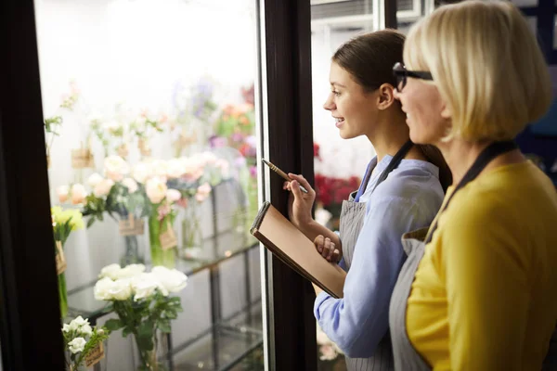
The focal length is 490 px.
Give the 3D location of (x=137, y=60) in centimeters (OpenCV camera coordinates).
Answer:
(-45, -40, 157)

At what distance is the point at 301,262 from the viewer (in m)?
1.13

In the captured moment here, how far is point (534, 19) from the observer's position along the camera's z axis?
3.20 meters

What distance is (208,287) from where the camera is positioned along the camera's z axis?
2016 mm

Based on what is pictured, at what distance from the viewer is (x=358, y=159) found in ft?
7.74

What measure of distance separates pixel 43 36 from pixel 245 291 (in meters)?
1.34

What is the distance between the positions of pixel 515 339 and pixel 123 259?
1.20 m

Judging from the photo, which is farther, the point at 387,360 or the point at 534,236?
the point at 387,360

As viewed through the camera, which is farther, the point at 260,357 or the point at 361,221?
the point at 260,357

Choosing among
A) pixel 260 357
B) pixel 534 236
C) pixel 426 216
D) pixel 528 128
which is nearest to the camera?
pixel 534 236

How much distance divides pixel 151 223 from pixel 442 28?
45.1 inches

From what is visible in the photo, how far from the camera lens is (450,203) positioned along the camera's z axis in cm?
84

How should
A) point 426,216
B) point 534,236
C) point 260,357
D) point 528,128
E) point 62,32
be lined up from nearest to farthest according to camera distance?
point 534,236 < point 426,216 < point 62,32 < point 260,357 < point 528,128

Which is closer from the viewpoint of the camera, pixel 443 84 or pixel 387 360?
pixel 443 84

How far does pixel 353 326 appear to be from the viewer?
1010 mm

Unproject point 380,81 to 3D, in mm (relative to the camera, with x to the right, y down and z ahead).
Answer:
(235, -242, 1136)

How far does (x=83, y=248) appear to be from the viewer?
1424mm

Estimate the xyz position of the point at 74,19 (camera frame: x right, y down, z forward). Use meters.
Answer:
(-0.56, -0.45, 1.34)

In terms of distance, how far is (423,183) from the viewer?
1.07 metres

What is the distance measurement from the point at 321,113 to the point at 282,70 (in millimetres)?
444

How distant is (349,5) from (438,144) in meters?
1.37

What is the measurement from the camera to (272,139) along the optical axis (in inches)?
59.2

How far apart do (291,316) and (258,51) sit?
0.86 m
